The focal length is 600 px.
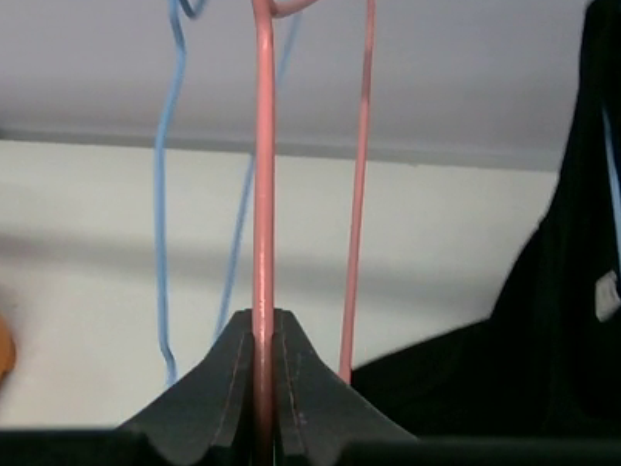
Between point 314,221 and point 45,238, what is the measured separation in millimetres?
346

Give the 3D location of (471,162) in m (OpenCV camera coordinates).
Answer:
(0.189, -0.082, 0.728)

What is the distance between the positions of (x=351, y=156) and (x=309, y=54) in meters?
0.143

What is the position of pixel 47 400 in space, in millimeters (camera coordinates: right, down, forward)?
(-282, 179, 619)

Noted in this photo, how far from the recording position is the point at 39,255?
0.733 meters

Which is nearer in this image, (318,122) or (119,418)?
(119,418)

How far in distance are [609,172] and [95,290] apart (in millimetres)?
556

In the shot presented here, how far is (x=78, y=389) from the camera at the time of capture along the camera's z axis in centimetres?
62.1

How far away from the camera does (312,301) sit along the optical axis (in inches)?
25.33

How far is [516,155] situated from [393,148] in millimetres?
143

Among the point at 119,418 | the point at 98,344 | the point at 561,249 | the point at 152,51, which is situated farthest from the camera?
the point at 152,51

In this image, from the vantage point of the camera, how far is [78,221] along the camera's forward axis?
756mm

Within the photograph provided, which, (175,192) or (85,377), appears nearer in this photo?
(85,377)

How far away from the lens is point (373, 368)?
1.907 feet

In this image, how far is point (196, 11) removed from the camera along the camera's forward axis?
2.084 ft

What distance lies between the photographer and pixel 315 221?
703mm

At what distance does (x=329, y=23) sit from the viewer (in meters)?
0.633

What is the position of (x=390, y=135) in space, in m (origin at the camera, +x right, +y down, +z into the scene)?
(0.095, -0.118, 0.745)

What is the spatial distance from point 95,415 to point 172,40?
42.5 centimetres

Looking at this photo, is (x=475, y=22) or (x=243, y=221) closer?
(x=475, y=22)

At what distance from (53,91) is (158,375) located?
436 millimetres

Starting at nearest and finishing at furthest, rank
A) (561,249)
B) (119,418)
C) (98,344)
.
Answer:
(561,249) → (119,418) → (98,344)

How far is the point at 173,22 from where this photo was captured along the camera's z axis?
0.649 metres
